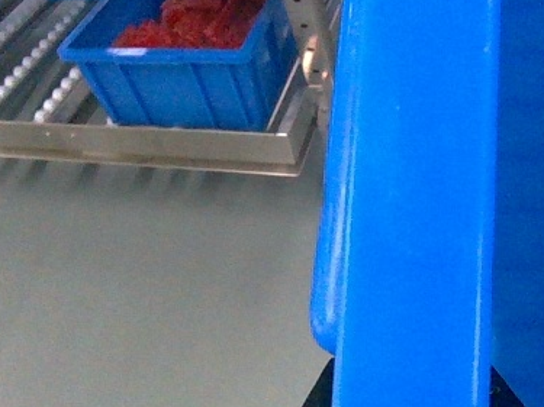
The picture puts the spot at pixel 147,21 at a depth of 48.4 inches.
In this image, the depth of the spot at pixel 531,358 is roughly 7.8 inches.
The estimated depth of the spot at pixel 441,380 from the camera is 2.4 inches.
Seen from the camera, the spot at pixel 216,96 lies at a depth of 42.2 inches.
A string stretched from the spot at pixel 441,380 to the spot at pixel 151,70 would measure 42.0 inches.
